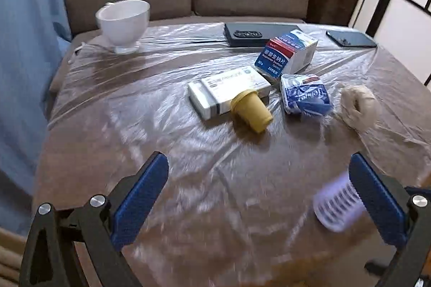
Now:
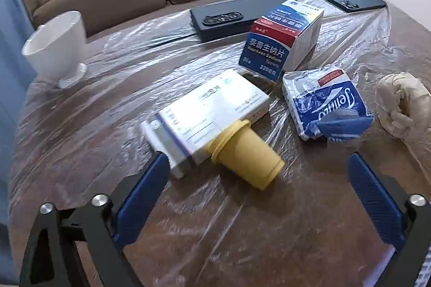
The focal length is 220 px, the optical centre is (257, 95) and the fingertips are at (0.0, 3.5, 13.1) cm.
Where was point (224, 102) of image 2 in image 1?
[243, 81]
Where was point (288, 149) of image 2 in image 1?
[277, 117]
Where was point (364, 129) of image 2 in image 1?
[326, 111]
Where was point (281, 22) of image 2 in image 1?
[286, 43]
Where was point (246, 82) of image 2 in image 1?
[257, 74]
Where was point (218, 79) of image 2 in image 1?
[240, 69]
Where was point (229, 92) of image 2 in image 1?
[246, 77]
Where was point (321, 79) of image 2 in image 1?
[305, 80]
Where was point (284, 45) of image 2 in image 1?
[285, 57]
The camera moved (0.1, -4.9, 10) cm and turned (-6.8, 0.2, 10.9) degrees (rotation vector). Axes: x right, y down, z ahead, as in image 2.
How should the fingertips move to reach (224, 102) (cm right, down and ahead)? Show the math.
Same point in image 1: (243, 81)
Lens distortion: small
Without the rotation = (243, 81) rotated by (6.8, -0.2, -10.9) degrees = (237, 58)
Parallax in y = 58 - 102 = -44 px
Pixels from centre = 58 - 95 = -37 px
Depth = (focal length * move down - pixels from centre * move ahead) / parallax = (220 * (-4.9) - (-37) * 10) / (-44) = (-1078 - (-370)) / (-44) = -708 / (-44) = 16.1 cm
Right of the camera = (x - centre x) * depth / focal length = (224 - 257) * 16.1 / 220 = -2.4 cm
Down from the camera = (y - centre y) * depth / focal length = (102 - 95) * 16.1 / 220 = 0.5 cm
Offset = (right, down, depth) - fingertips = (-2.4, 0.5, 16.1) - (0.0, 3.5, 13.1) = (-2.4, -3.0, 3.0) cm
Between the fingers? no
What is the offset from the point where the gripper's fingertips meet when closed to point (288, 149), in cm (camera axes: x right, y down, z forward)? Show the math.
Same point in image 1: (277, 117)
Lens distortion: small
Without the rotation = (277, 117) rotated by (6.8, -0.2, -10.9) degrees = (277, 87)
Parallax in y = 87 - 149 = -62 px
Pixels from centre = 87 - 95 = -8 px
Depth = (focal length * move down - pixels from centre * move ahead) / parallax = (220 * (-4.9) - (-8) * 10) / (-62) = (-1078 - (-80)) / (-62) = -998 / (-62) = 16.1 cm
Right of the camera: about 2.3 cm
Down from the camera: about 4.1 cm
Offset = (right, down, depth) - fingertips = (2.3, 4.1, 16.1) - (0.0, 3.5, 13.1) = (2.3, 0.6, 3.0) cm
Between the fingers? no
